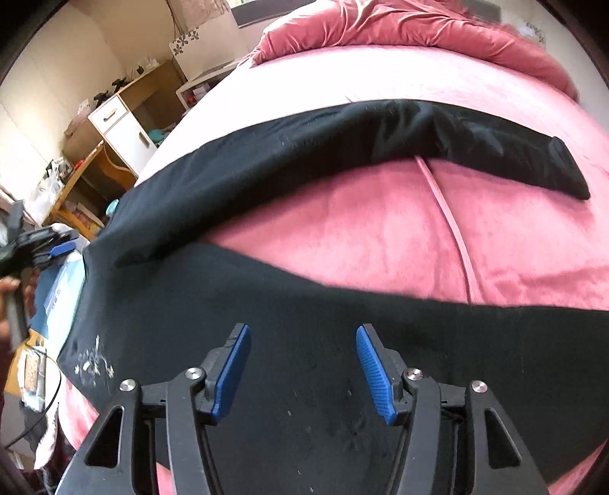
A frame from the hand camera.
Between point 181,91 and point 413,133, the one closer to the camera is point 413,133.
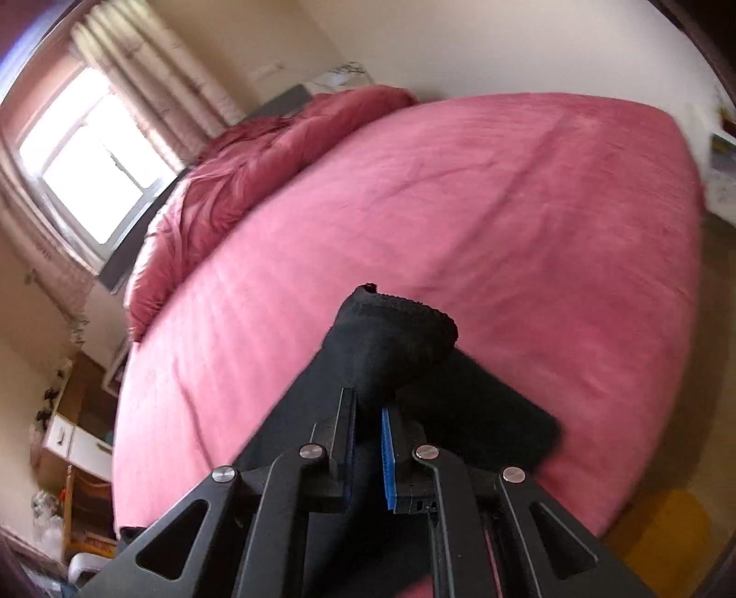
Between point 278,106 and point 308,339, the one closer to the camera is point 308,339.
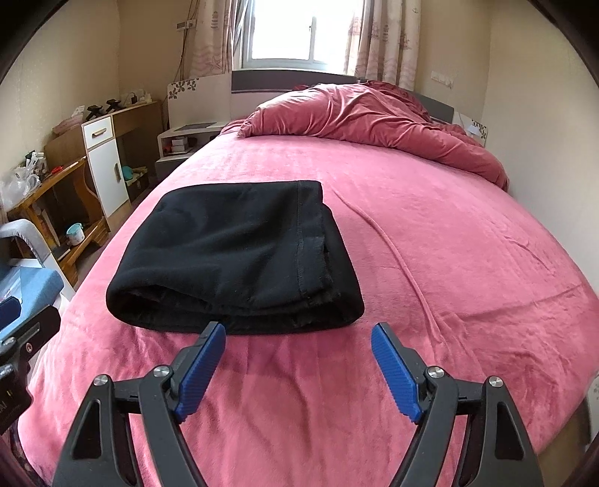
Between point 346,66 and point 453,173, the one closer to the camera is point 453,173.
